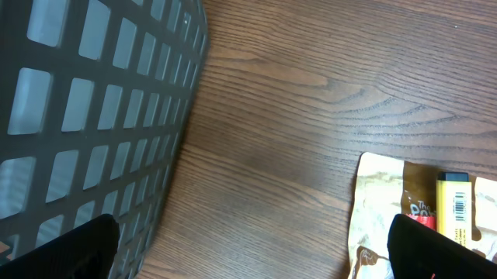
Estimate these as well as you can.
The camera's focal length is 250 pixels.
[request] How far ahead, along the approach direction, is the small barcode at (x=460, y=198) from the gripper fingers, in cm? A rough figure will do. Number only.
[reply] 11
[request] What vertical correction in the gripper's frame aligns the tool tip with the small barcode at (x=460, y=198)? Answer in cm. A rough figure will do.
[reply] 7 down
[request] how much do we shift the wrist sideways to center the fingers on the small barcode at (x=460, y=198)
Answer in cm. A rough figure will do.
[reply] 19 to the right
